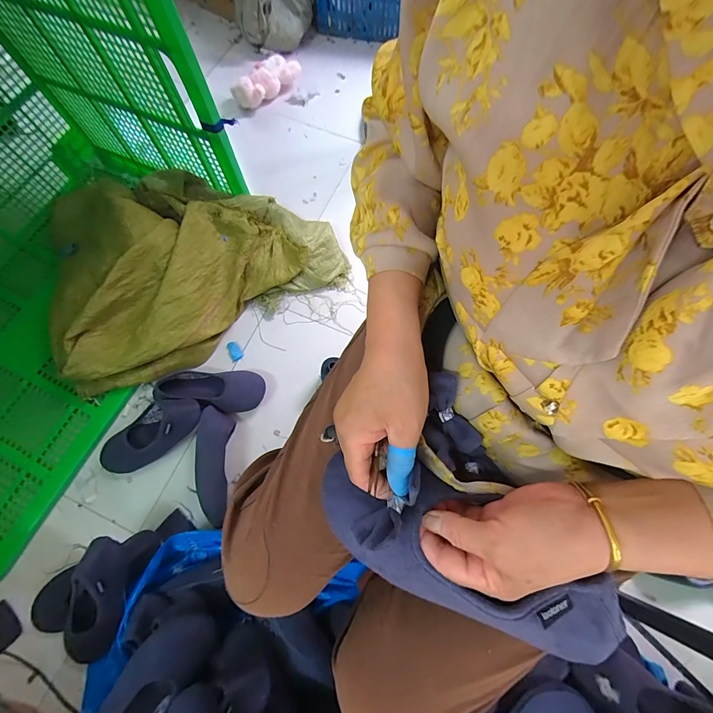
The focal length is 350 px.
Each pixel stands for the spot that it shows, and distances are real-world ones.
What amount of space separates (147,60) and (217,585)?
101.2cm

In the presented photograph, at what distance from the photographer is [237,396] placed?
31.10 inches

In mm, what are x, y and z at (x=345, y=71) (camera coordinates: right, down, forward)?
(-38, -983, 1219)

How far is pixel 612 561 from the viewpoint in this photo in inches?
8.66

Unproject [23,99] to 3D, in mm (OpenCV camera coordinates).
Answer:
(-819, -634, 871)

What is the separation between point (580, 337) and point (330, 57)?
151.6 cm

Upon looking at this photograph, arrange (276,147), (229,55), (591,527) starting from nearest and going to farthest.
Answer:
(591,527) < (276,147) < (229,55)

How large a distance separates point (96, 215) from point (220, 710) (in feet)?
3.209

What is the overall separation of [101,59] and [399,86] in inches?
33.26

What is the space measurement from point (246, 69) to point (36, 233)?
831mm

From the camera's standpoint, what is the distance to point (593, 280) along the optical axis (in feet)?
0.561

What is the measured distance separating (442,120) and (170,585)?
33.11 inches

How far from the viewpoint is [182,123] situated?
0.795m

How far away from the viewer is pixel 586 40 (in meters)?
0.147

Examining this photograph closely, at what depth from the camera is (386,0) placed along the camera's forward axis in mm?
1213

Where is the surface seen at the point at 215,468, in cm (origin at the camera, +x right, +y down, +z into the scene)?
(-29.6, 23.6, 74.4)

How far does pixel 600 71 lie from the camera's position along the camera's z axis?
6.00 inches

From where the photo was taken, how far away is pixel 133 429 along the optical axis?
2.645 feet

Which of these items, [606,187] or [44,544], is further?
[44,544]

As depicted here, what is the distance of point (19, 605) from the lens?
0.727m

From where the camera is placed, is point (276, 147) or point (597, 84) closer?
point (597, 84)

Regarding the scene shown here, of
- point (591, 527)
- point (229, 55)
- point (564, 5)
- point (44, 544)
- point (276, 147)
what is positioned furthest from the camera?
point (229, 55)

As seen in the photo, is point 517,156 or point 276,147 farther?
point 276,147
